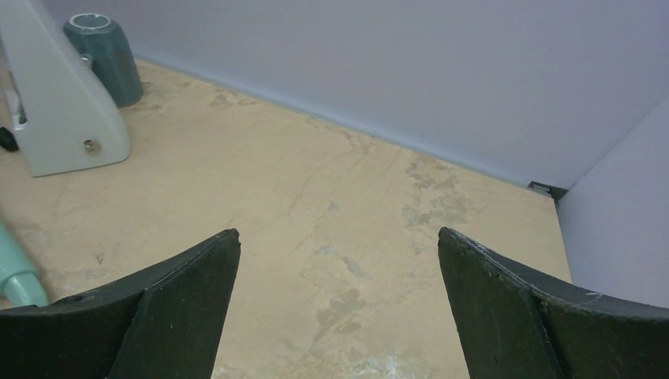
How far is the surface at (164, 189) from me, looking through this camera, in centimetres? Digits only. 43
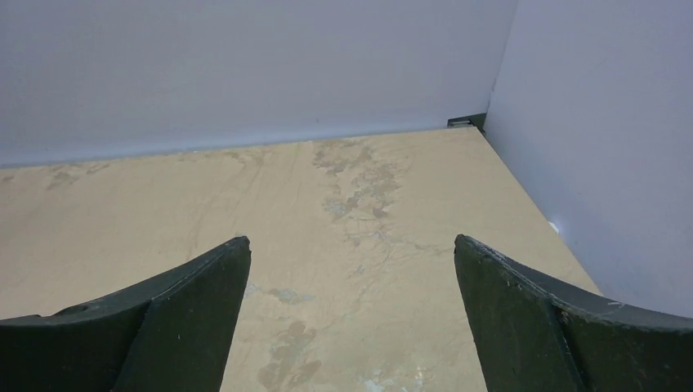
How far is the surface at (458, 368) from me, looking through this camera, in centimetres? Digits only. 28
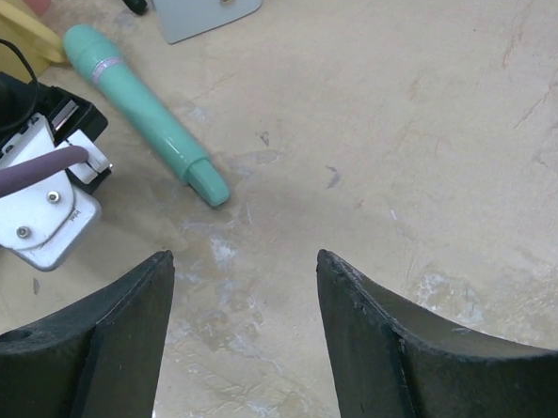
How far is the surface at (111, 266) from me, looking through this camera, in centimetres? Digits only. 34
